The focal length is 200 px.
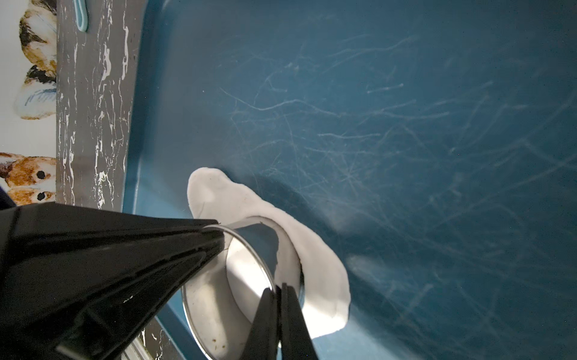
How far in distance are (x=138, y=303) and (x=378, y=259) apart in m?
0.121

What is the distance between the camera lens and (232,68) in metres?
0.136

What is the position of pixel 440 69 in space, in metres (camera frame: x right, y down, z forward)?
(0.063, -0.041, 0.079)

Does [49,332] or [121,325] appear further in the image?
[121,325]

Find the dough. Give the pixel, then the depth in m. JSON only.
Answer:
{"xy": [321, 280], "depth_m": 0.121}

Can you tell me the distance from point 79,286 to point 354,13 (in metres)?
0.154

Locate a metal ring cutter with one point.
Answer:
[212, 311]

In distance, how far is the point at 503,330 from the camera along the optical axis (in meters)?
0.077

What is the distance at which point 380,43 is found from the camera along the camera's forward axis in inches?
3.49

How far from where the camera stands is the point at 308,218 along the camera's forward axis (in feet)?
0.385

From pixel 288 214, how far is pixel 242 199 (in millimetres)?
37

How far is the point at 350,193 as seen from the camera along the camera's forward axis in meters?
0.103

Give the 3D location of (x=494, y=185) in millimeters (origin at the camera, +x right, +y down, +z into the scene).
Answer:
(79, 1, 74)

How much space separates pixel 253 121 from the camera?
0.428 feet

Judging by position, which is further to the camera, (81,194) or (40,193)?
(40,193)

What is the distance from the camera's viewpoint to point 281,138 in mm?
120

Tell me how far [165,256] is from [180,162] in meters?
0.102

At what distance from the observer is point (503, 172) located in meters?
0.072

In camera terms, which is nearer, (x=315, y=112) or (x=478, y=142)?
(x=478, y=142)
